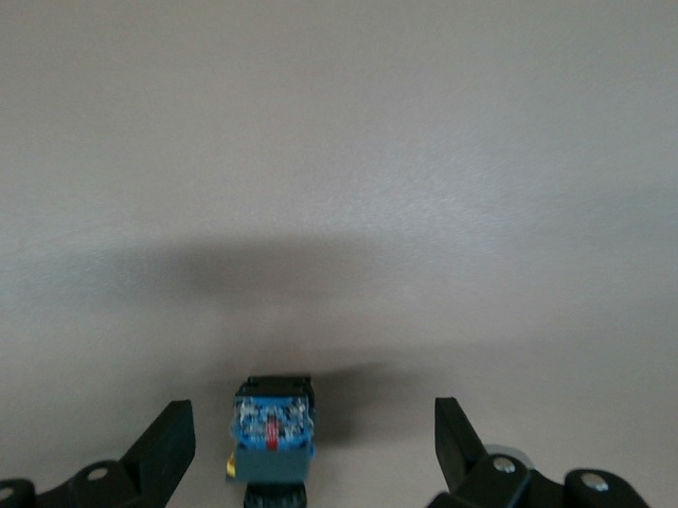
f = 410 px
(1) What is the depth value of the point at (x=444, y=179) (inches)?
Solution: 8.1 inches
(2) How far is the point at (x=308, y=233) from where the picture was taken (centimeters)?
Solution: 20.5 centimeters
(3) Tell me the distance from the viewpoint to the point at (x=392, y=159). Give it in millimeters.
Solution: 204 millimeters
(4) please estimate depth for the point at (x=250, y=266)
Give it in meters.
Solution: 0.205 meters
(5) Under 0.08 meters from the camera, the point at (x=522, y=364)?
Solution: nope
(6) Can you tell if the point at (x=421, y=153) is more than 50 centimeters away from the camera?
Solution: nope
